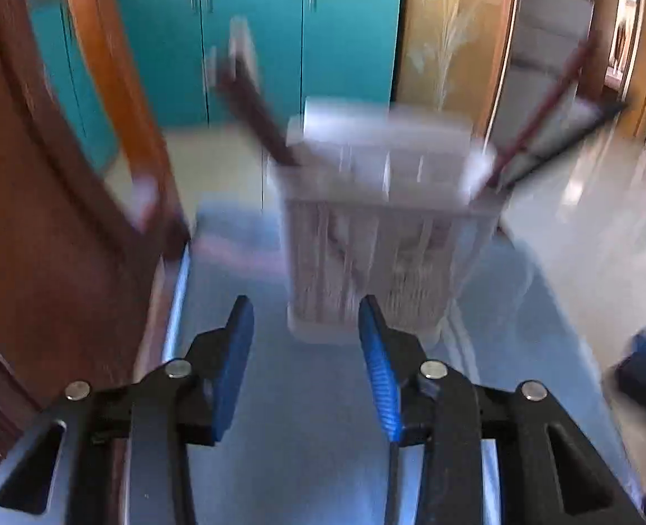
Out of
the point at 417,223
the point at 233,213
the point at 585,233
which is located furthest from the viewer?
the point at 585,233

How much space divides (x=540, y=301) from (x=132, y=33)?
5.249ft

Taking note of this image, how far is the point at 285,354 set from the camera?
284mm

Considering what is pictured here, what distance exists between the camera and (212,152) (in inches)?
53.91

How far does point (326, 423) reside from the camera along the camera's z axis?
24.3 centimetres

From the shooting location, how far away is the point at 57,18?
0.634 m

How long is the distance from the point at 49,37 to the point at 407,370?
1.243 m

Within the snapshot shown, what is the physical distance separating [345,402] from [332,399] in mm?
10

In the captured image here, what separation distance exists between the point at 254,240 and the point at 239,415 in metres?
0.185

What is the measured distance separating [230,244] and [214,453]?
0.656 ft

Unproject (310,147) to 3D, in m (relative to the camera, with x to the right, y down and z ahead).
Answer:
(-0.009, -0.080, 0.230)

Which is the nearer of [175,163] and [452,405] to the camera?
[452,405]

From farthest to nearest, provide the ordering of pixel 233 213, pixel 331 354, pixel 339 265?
1. pixel 233 213
2. pixel 331 354
3. pixel 339 265

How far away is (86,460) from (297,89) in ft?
5.132

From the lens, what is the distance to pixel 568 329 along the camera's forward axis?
0.288 metres

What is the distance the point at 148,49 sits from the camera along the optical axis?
110.7 centimetres

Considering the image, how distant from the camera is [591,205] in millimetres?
1401

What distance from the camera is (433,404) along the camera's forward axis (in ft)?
0.241

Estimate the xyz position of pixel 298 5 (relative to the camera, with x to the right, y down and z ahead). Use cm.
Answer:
(-8.9, -104.3, 111.2)

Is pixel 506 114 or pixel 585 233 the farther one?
pixel 506 114

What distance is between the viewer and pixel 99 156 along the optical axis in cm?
113.2

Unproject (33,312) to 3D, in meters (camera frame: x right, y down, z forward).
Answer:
(-0.130, 0.028, 0.114)

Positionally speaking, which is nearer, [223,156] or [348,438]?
[348,438]
